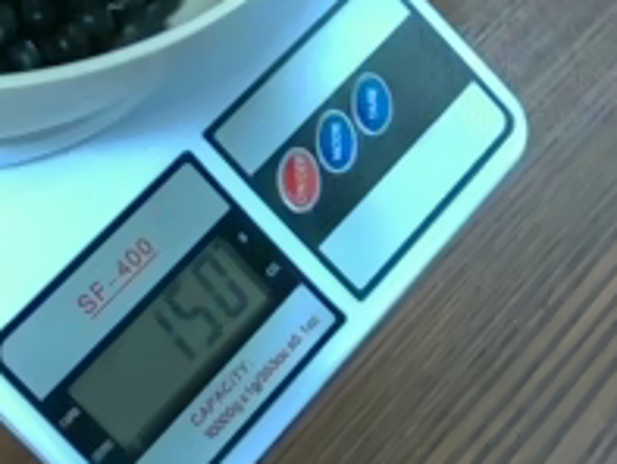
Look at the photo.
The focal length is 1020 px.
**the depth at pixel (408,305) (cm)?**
27.6

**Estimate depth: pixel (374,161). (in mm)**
262

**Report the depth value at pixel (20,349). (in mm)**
218

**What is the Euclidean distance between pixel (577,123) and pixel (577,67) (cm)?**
1.8

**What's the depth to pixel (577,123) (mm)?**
309

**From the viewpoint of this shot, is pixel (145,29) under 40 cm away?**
Yes

